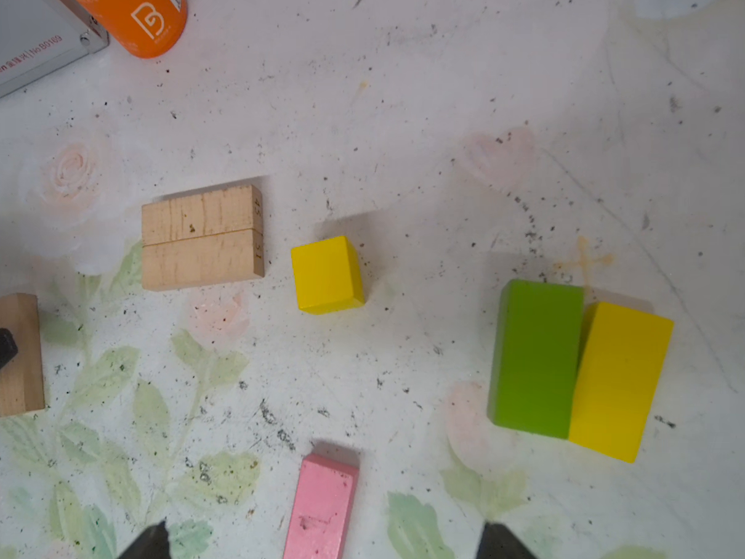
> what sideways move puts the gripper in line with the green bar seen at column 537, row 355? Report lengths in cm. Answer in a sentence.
The lateral move that lines the hand up with the green bar seen at column 537, row 355 is 9.3 cm to the right.
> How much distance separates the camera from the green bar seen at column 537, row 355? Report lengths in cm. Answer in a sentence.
The z-distance from the camera to the green bar seen at column 537, row 355 is 17.6 cm.
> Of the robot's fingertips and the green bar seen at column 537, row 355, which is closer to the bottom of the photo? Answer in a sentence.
The robot's fingertips are closer to the bottom edge than the green bar seen at column 537, row 355.
